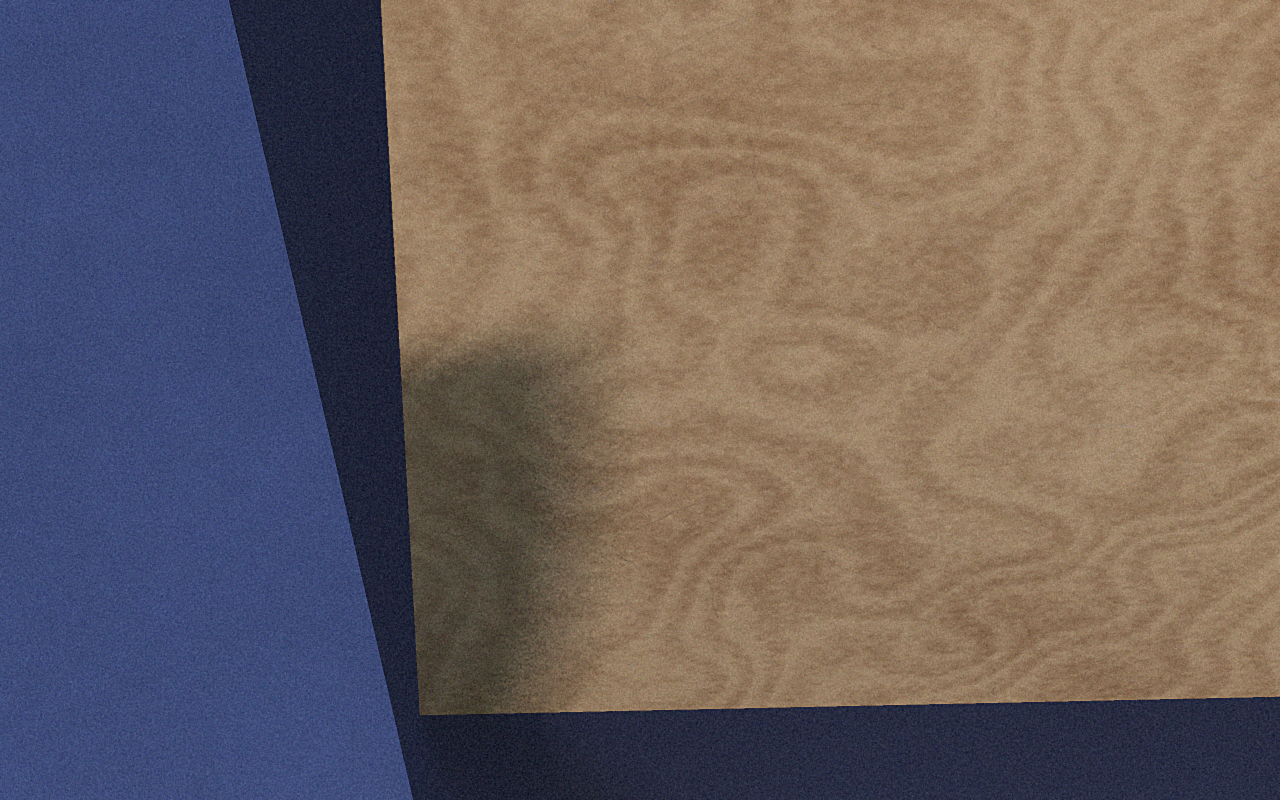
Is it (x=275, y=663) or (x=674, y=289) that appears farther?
(x=275, y=663)

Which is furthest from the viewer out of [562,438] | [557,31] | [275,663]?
[275,663]

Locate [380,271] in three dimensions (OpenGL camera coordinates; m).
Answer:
(-0.048, 0.024, -0.642)

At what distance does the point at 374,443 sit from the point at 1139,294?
17.6 cm

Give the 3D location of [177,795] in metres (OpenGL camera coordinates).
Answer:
(-0.078, -0.066, -0.584)

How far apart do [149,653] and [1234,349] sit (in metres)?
0.201

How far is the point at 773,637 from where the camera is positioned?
574 mm

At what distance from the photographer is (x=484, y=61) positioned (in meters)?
0.442

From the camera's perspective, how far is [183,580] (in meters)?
0.606

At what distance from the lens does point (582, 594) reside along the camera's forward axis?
1.835 feet

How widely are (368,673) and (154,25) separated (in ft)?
0.486

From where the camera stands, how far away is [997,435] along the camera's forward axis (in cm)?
52.3

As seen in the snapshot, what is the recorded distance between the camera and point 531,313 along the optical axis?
19.31 inches

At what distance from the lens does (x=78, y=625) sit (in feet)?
1.970

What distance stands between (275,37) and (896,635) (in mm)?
183

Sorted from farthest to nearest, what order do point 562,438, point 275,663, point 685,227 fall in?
point 275,663, point 562,438, point 685,227

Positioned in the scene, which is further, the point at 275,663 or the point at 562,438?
the point at 275,663

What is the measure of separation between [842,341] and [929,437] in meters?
0.031

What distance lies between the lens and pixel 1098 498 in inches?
21.26

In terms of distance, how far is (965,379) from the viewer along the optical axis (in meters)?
0.510

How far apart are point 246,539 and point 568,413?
0.116 m

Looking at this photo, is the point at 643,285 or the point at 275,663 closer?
the point at 643,285

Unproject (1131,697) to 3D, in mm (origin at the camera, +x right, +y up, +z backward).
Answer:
(84, -51, -597)
